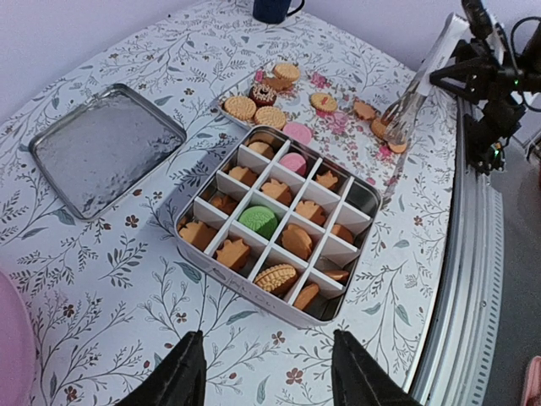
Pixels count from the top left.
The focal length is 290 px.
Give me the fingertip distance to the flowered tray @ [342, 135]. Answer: ~40.1 centimeters
